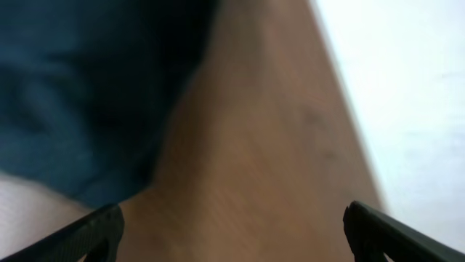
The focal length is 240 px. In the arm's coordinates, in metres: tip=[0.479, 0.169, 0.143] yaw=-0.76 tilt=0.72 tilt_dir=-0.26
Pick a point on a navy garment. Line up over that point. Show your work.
Navy garment: at (100, 57)
Where the gripper would land: (139, 155)
Offset right in the image ≈ -0.029 m
Offset up in the image ≈ 0.072 m
Image right, in the arm's axes = (cos(yaw), sin(yaw)) = (cos(-0.76), sin(-0.76)) = (0.725, -0.689)
Image up, in the arm's axes = (-sin(yaw), cos(yaw)) = (0.689, 0.725)
Move = offset right × image right + offset up × image up = -0.029 × (0.725, -0.689) + 0.072 × (0.689, 0.725) = (0.029, 0.072) m
New position = tip + move = (0.479, 0.169) + (0.029, 0.072) = (0.508, 0.241) m
Length of the move = √(0.029² + 0.072²) = 0.078 m
Lined up before the move (within 0.02 m)? 0.078 ≥ 0.02, so no
